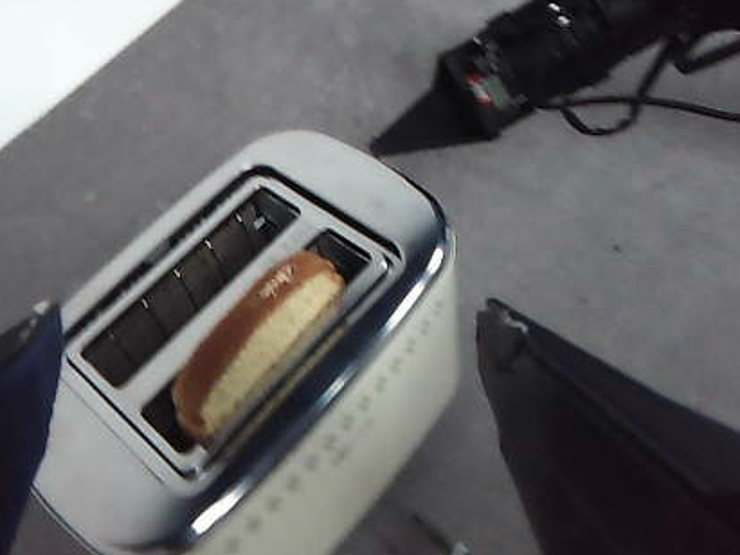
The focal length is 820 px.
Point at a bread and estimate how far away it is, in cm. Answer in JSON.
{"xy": [258, 345], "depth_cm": 37.7}
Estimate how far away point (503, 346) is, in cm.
12.0
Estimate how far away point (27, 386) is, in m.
0.11
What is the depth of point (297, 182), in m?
0.48
